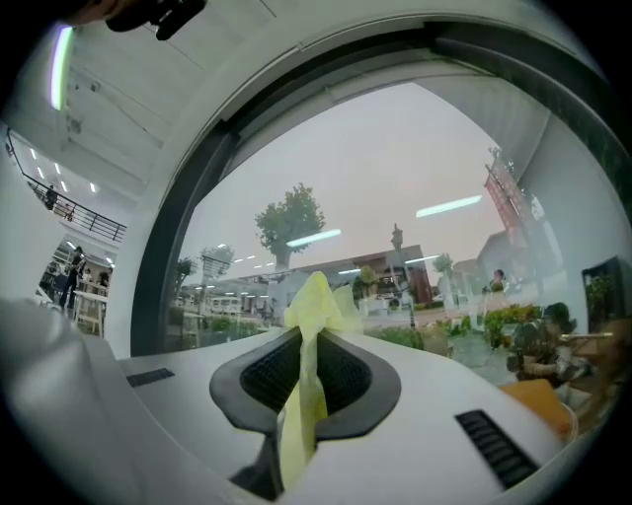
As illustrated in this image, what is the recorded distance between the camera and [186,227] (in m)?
0.62

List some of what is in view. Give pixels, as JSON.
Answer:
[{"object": "yellow cloth", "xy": [309, 340]}]

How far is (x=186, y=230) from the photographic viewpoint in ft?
2.01

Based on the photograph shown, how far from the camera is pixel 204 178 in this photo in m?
0.73

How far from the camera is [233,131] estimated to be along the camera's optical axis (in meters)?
0.93

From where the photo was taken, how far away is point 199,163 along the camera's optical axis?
2.323ft

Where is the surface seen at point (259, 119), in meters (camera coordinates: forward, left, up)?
(0.855, 0.406, 1.001)

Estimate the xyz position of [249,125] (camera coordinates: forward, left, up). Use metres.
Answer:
(0.906, 0.505, 1.009)

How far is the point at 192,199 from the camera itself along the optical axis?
0.66 m

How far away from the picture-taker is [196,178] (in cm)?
68.3

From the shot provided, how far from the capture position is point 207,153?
0.76 m
